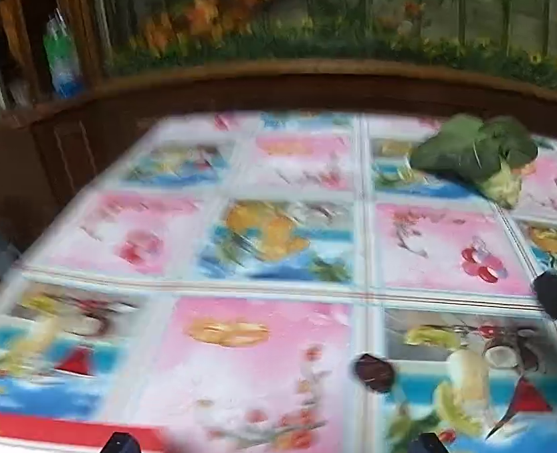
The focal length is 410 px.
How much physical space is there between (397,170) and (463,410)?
312 mm

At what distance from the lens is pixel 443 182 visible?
43.6 cm

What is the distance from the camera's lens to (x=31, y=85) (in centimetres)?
126.9

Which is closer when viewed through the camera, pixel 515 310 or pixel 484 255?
pixel 515 310

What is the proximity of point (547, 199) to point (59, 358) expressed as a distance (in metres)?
0.51

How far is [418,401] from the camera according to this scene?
0.20 meters

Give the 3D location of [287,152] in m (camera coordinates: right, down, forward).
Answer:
(0.011, -0.091, 0.497)

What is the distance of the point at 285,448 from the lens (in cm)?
18.6

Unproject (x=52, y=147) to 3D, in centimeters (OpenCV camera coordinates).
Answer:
(-77.3, -31.6, 127.8)

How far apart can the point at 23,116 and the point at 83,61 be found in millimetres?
269

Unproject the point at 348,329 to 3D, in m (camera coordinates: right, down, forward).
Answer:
(0.045, 0.065, 0.255)

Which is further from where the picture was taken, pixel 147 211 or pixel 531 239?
pixel 147 211

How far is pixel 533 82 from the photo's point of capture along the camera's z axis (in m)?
1.11

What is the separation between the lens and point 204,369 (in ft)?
0.77

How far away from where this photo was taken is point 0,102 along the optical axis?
1373mm

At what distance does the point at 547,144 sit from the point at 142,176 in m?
0.54

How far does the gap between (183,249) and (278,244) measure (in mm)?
80

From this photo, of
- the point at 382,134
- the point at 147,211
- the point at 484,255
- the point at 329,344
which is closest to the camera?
the point at 329,344

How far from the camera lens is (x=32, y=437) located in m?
0.17

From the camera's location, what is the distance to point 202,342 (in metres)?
0.25

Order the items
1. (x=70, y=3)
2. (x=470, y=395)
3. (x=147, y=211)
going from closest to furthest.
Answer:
(x=470, y=395) → (x=147, y=211) → (x=70, y=3)

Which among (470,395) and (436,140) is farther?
(436,140)

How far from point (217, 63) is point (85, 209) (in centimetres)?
98.3
